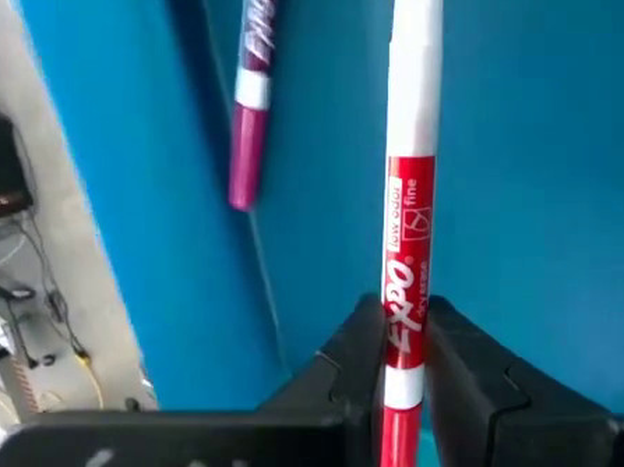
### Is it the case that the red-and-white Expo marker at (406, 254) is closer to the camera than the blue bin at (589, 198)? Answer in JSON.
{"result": true}

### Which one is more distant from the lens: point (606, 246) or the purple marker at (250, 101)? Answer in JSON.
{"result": "purple marker at (250, 101)"}

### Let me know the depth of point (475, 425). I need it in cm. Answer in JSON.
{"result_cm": 6.7}

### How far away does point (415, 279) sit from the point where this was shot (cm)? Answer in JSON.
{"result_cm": 9.1}

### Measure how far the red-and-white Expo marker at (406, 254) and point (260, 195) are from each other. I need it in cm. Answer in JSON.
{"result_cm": 13.0}

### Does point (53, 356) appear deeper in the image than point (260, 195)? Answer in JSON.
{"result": true}

